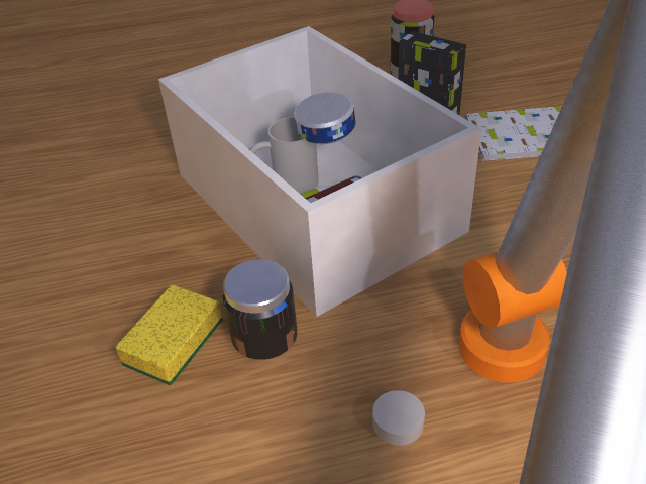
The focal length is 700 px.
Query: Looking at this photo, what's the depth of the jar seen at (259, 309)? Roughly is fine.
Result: 76 centimetres.
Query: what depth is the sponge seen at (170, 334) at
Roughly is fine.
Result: 82 centimetres.
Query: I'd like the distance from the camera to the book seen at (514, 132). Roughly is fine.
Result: 113 centimetres.
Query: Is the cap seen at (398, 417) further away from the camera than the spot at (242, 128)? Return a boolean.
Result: False
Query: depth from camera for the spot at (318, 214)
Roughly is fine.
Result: 77 centimetres.
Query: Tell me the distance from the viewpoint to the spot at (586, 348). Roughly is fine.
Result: 30 centimetres.
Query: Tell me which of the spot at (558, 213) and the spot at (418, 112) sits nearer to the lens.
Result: The spot at (558, 213).
